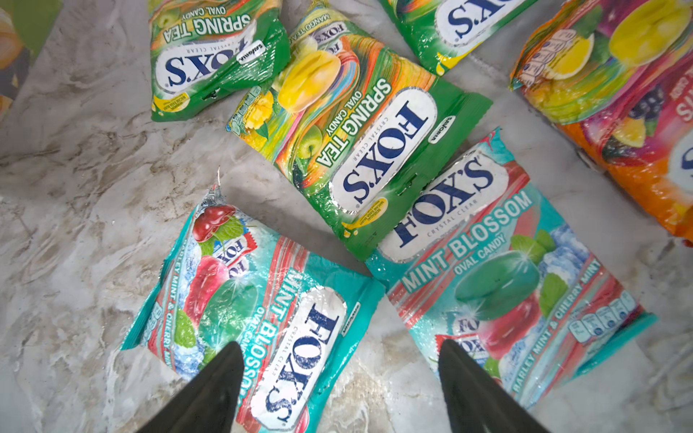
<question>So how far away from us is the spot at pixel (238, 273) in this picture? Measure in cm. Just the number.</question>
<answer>16.4</answer>
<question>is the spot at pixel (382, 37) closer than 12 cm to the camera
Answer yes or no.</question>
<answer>No</answer>
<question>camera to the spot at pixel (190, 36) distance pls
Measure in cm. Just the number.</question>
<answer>19.6</answer>
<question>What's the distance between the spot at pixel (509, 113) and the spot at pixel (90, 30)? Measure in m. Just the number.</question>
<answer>0.418</answer>
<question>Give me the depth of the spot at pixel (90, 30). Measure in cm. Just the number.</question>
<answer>25.7</answer>
